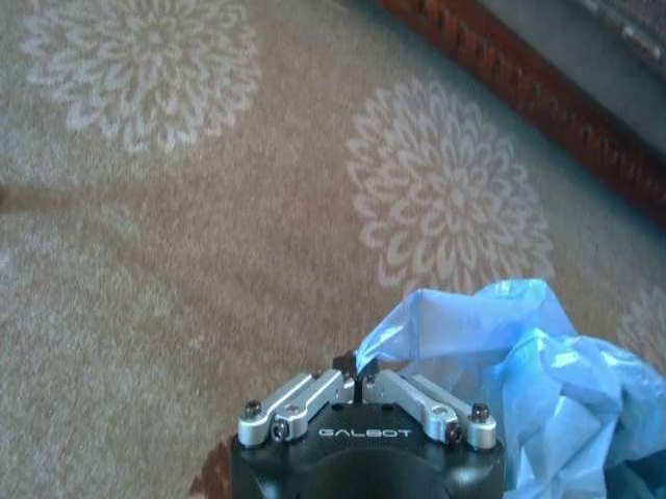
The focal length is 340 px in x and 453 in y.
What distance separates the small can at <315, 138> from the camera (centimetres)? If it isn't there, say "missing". missing
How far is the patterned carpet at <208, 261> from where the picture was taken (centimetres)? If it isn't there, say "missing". 44.3 centimeters
